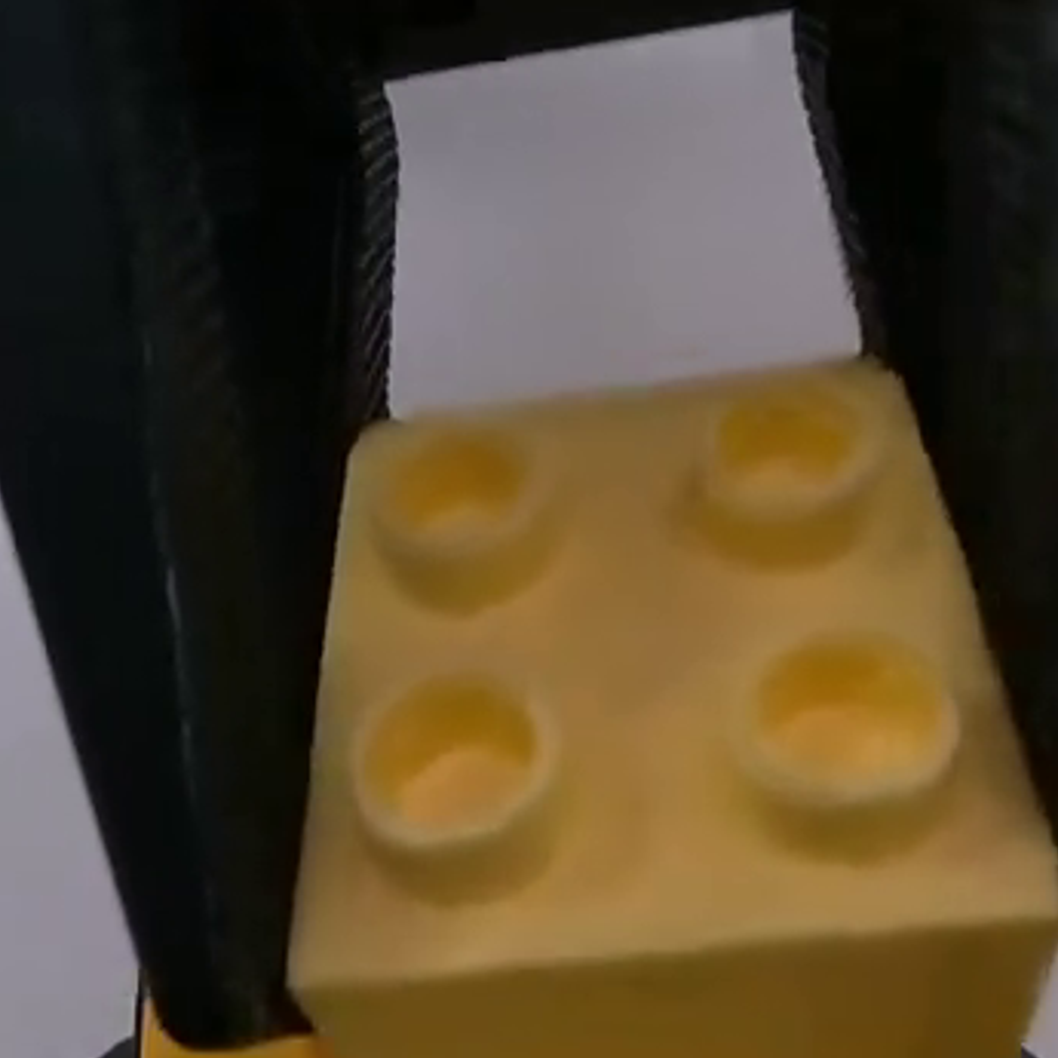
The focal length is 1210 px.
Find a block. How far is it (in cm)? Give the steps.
Location: (673, 832)
Endpoints: (314, 779), (1007, 717)
Size in the image = √((1007 - 314)² + (779 - 717)²) = 696 px
True size ≈ 3.3 cm
Depth = focal length × true size / size in the image = 1210 × 3.3 / 696 = 5.7 cm
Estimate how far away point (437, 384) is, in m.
0.175
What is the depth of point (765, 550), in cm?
6.3
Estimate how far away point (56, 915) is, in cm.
12.2
